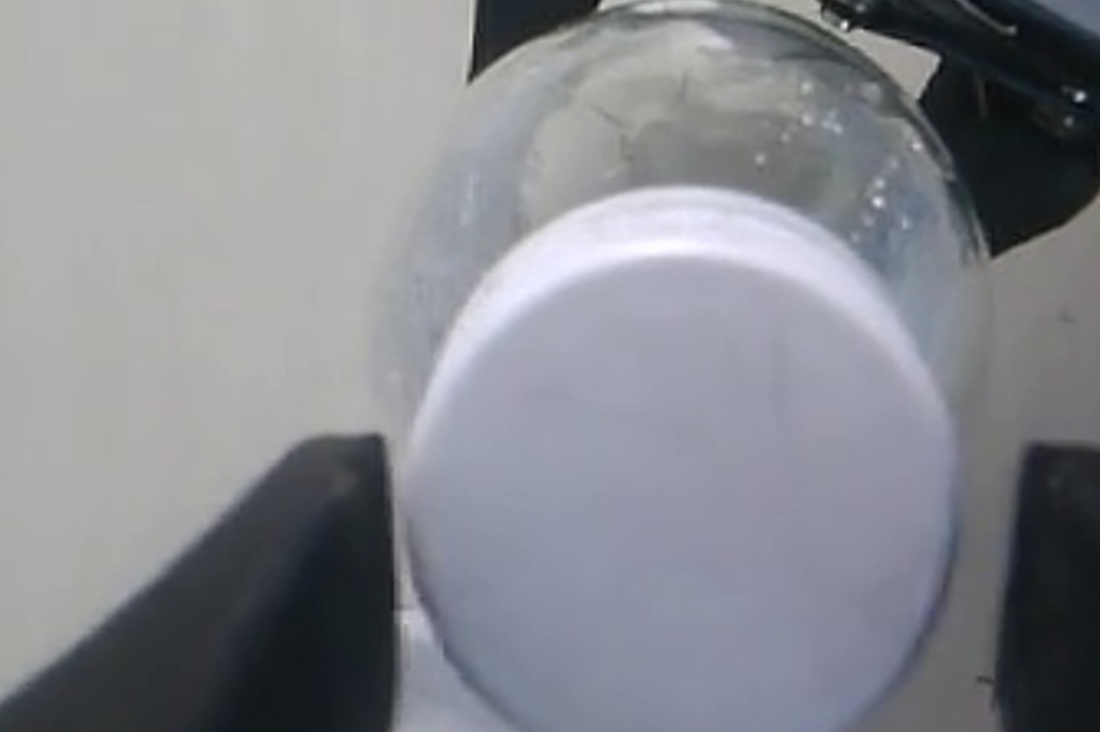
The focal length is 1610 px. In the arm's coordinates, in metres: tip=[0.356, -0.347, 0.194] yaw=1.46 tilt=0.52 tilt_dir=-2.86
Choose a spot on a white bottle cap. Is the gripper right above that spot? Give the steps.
White bottle cap: at (681, 484)
Where the gripper would land: (721, 561)
Error right in the picture ≈ 0.000 m
Error up in the picture ≈ 0.007 m
Picture right, in the arm's axes = (cos(yaw), sin(yaw)) = (cos(1.46), sin(1.46)) = (0.111, 0.994)
Picture up, in the arm's axes = (-sin(yaw), cos(yaw)) = (-0.994, 0.111)
Move = error right · picture right + error up · picture up = 0.000 · (0.111, 0.994) + 0.007 · (-0.994, 0.111) = (-0.007, 0.001) m
New position = tip + move = (0.356, -0.347) + (-0.007, 0.001) = (0.349, -0.346) m
Length of the move = √((-0.007)² + 0.001²) = 0.007 m
Lined up (within 0.02 m)? 0.007 < 0.02, so yes
